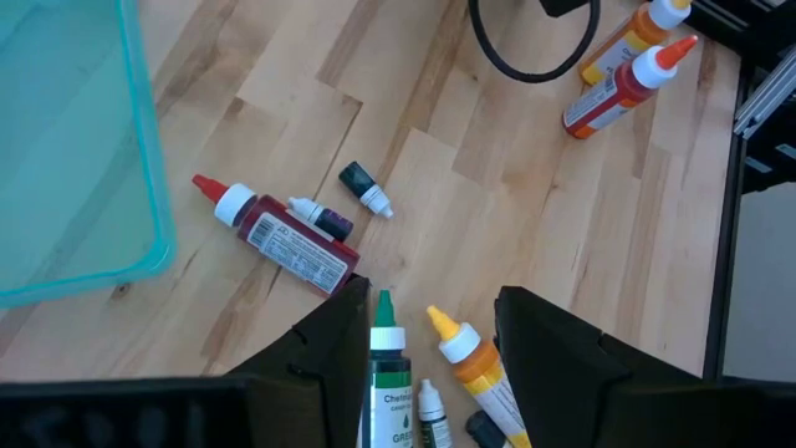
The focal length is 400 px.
In the camera's view, which direction should the gripper travel to get farther from the red bottle at <289, 240>, left or right?
=> right
Could the gripper sweep through the whole right half of the photo and hit the part of the translucent teal tray at <87, 228>?
=> no
Rotating the picture 90 degrees counterclockwise, which would sit farther left, the red bottle at <289, 240> or the green bottle at <388, 396>?
=> the red bottle
A vertical line sweeps across the photo from right to left. Which does it reach last, the orange bottle at <470, 354> or the red bottle at <289, 240>?
=> the red bottle
